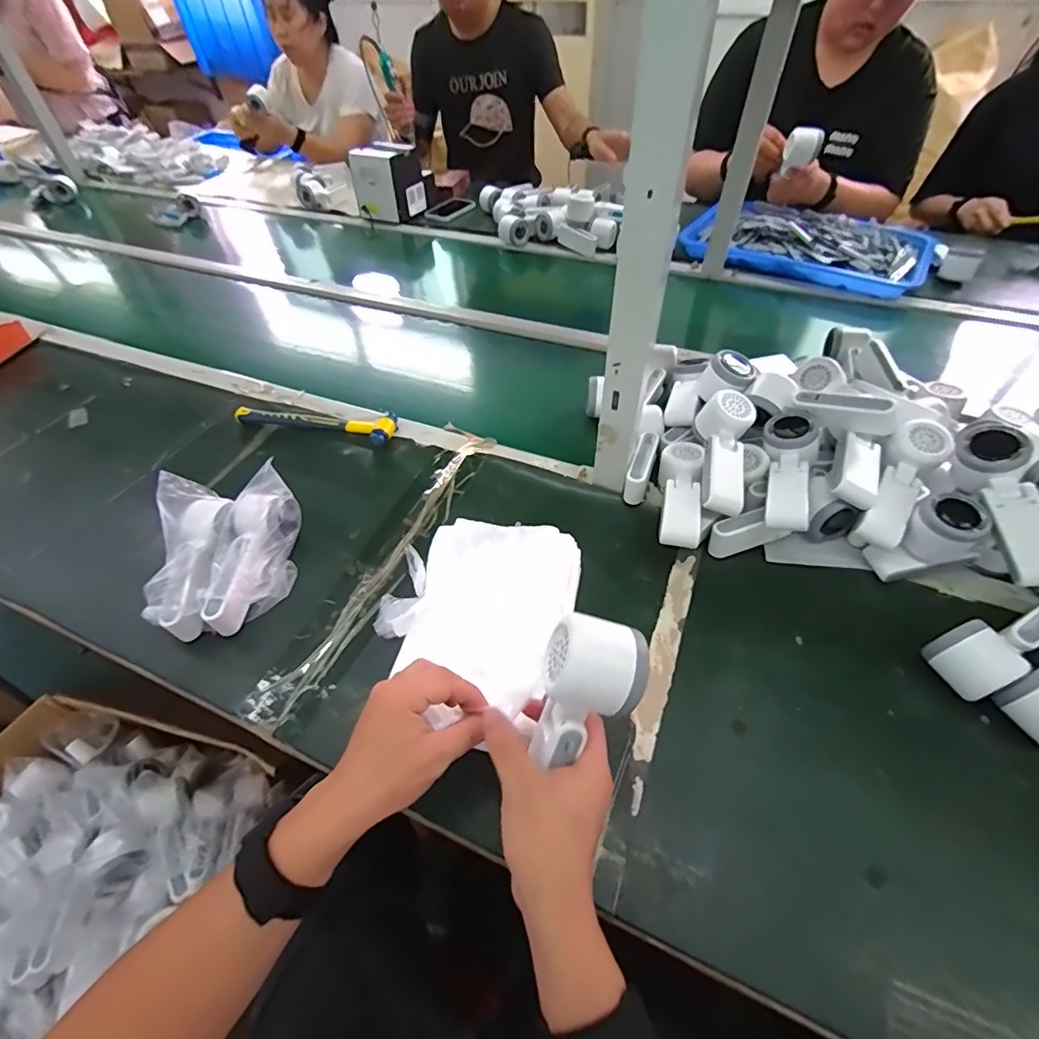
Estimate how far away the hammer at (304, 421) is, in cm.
74.0
